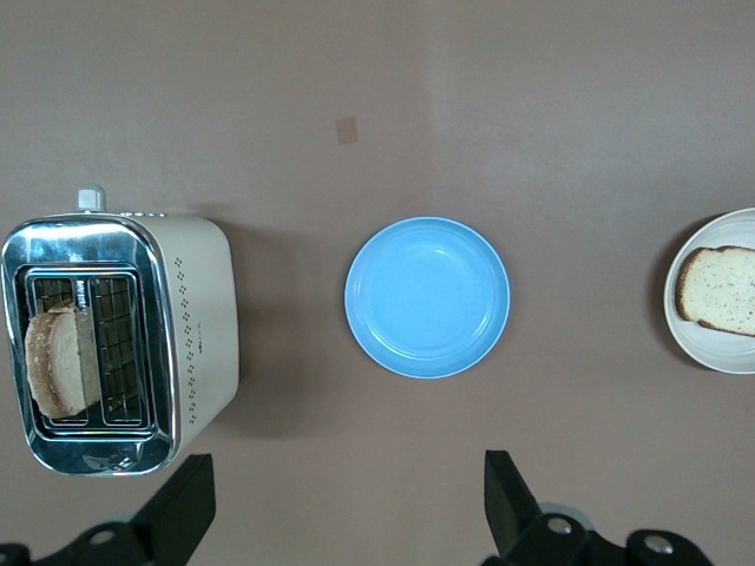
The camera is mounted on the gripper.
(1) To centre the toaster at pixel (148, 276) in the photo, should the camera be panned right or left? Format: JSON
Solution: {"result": "left"}
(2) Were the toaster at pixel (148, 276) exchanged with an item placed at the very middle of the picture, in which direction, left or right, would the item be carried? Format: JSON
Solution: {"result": "left"}
